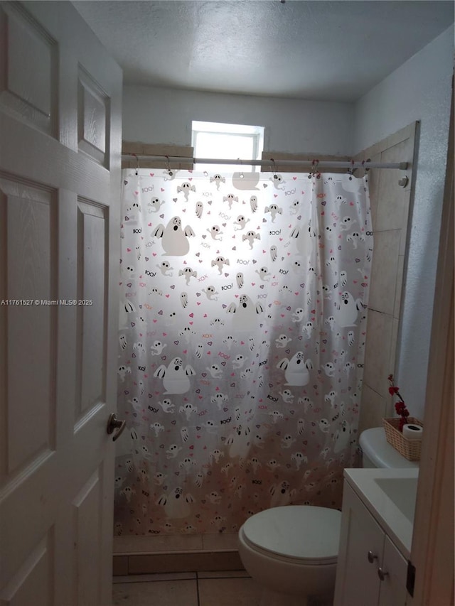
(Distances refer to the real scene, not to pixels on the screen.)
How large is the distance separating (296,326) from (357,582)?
43.2 inches

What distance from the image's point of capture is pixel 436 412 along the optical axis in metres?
0.71

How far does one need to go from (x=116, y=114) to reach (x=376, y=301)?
1478mm

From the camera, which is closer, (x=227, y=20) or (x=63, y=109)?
(x=63, y=109)

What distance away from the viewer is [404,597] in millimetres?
981

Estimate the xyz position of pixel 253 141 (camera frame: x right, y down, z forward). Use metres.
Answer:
(0.15, -0.96, 2.47)

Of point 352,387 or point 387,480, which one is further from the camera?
point 352,387

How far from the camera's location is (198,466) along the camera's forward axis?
2131mm

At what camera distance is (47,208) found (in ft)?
2.97

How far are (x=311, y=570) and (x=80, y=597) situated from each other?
82 centimetres

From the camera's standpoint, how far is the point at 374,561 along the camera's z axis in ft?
3.68

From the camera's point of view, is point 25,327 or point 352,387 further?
point 352,387

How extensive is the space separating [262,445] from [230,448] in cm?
17

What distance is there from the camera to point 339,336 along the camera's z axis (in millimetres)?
2105

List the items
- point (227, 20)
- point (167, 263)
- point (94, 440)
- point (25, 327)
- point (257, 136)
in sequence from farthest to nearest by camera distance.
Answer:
point (257, 136) > point (167, 263) > point (227, 20) > point (94, 440) > point (25, 327)

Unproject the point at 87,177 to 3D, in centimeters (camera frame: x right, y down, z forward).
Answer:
(-36, -33, 109)

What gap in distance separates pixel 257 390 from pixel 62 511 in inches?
48.0

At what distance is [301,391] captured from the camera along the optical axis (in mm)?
2121

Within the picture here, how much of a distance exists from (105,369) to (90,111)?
2.45 feet

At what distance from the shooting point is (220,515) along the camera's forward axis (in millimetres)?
2174

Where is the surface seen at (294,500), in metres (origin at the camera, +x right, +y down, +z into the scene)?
(0.35, 1.03, 2.19)

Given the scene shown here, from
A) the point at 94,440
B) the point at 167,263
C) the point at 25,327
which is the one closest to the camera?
the point at 25,327

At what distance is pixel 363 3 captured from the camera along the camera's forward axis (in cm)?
143
